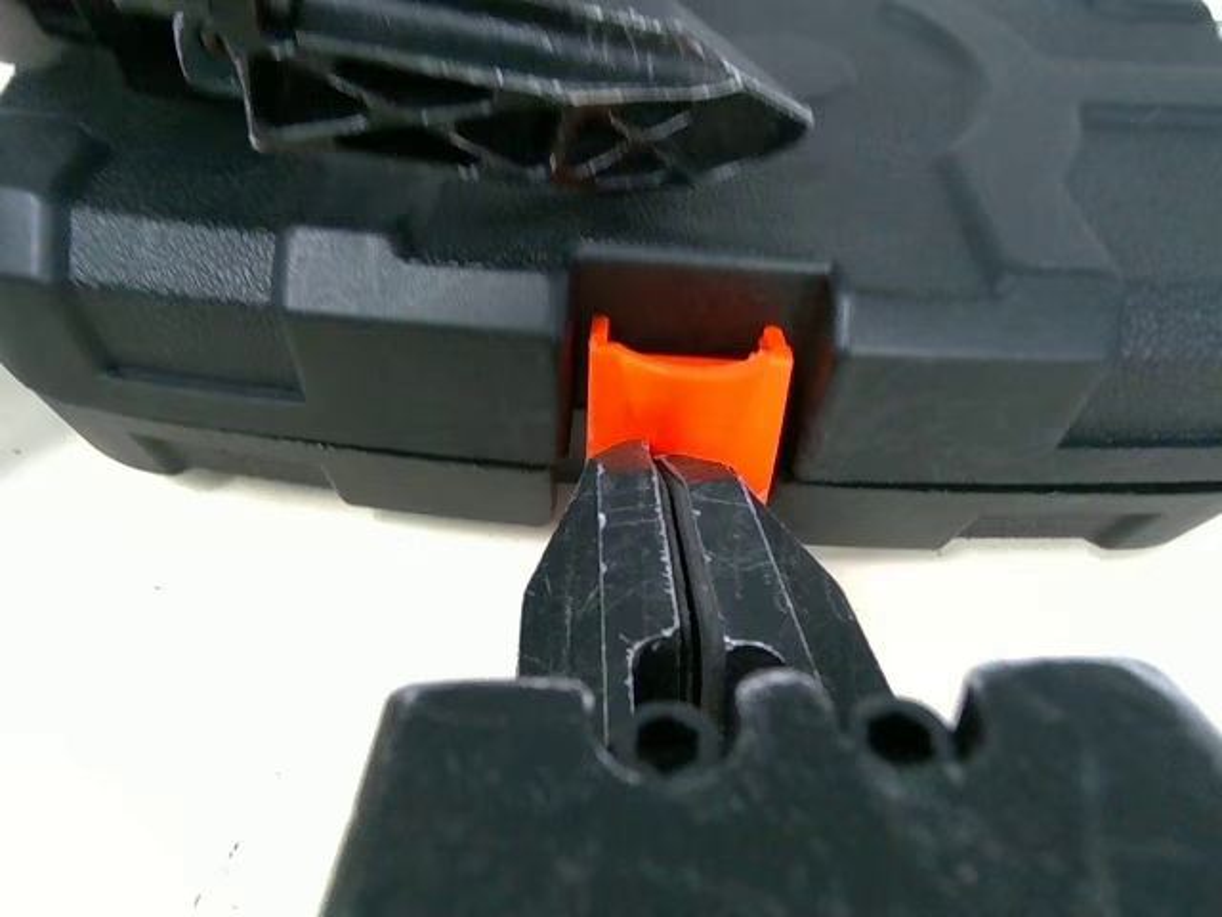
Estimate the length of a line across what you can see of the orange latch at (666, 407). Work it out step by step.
Physical size ~ 2.7 cm
Endpoints: (586, 403), (786, 414)
Size in pixels = sqrt((786 - 586)**2 + (414 - 403)**2) = 200 px
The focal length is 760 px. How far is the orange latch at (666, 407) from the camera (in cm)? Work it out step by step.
Distance = focal length * physical size / size in pixels = 760 * 2.7 / 200 = 10.3 cm
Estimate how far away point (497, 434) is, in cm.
11.7
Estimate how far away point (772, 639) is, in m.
0.062
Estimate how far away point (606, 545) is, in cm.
7.3
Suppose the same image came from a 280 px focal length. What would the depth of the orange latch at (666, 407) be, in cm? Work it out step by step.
Distance = focal length * physical size / size in pixels = 280 * 2.7 / 200 = 3.8 cm
